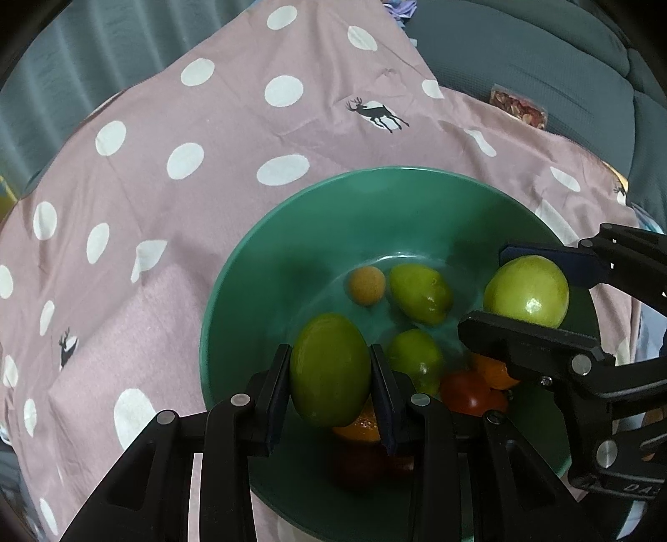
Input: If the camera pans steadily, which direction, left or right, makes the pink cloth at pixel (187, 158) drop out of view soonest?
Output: Right.
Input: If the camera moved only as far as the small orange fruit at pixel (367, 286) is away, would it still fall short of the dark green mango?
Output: No.
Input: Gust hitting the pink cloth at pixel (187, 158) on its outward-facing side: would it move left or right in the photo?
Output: Right.
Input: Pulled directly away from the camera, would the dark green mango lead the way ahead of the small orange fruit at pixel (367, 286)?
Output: No.
